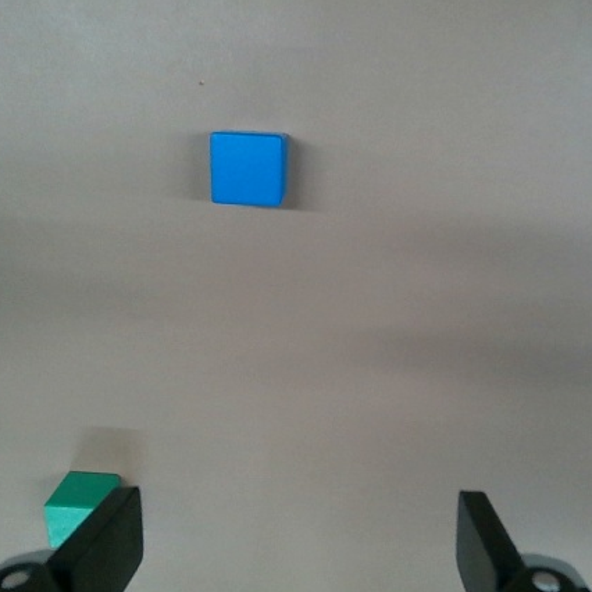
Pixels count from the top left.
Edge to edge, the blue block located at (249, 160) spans 0.052m.
